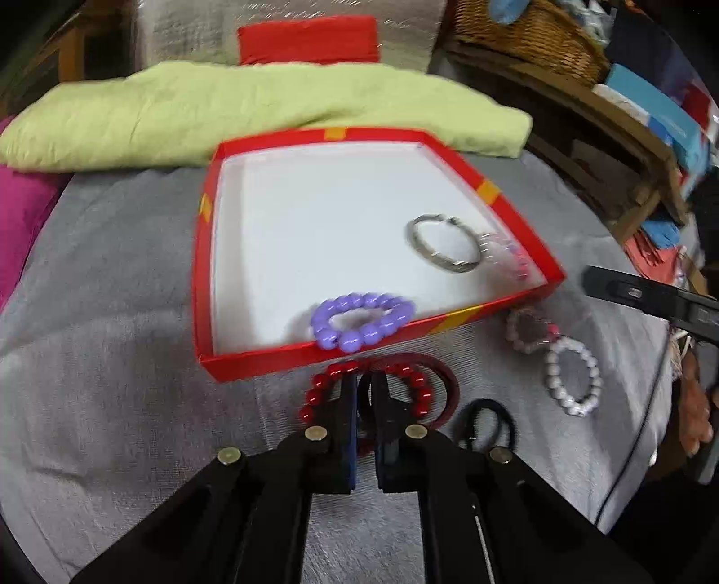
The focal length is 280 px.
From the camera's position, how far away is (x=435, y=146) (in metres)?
0.30

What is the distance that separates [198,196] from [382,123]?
245 millimetres

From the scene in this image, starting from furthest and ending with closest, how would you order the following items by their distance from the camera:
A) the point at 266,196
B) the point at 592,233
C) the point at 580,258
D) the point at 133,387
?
the point at 592,233
the point at 580,258
the point at 266,196
the point at 133,387

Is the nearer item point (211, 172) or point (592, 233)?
point (211, 172)

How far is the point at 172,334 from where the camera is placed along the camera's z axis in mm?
145

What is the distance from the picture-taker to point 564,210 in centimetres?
34.8

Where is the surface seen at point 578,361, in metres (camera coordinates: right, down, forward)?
(0.181, 0.043, 0.172)

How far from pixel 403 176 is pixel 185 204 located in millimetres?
225

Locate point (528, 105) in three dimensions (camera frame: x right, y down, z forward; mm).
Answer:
(622, -750, 662)

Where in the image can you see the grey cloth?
(113, 360)

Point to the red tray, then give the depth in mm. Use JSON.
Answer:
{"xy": [252, 360], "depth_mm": 121}

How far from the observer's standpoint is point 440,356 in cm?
16.0

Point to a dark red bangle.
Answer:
(445, 382)

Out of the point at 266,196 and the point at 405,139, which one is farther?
the point at 405,139

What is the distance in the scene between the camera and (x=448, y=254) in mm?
207

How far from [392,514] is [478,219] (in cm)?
25.7

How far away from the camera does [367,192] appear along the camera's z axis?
0.792 feet

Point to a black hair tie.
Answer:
[488, 425]

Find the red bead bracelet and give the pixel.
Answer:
(416,389)

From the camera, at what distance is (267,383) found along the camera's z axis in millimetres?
139

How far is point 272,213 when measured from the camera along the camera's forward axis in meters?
0.21

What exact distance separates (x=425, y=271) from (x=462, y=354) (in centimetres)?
6.6

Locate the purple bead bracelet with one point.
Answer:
(362, 315)
